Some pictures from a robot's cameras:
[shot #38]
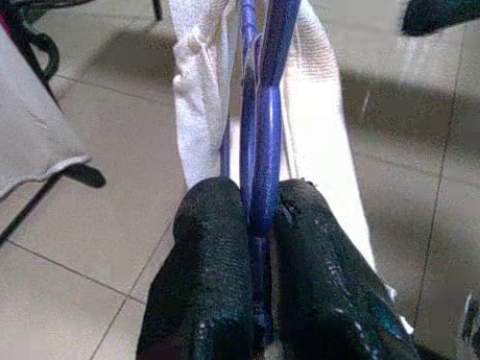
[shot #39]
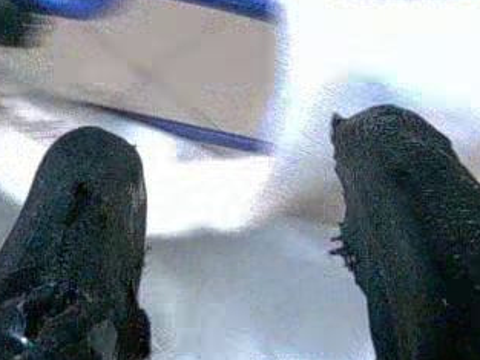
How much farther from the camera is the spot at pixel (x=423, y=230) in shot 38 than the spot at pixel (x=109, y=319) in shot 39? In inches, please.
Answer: 35.4 in.
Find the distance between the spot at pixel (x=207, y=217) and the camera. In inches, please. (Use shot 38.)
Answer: Roughly 2.9 in.
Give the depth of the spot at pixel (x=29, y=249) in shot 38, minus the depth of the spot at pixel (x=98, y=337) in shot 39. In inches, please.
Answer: 35.0 in.
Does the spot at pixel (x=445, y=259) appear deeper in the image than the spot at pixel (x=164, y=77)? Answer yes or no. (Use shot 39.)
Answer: No.
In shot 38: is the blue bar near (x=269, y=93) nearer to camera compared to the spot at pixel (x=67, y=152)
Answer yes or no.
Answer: Yes.
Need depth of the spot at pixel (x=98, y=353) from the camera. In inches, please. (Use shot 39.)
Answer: Roughly 2.5 in.
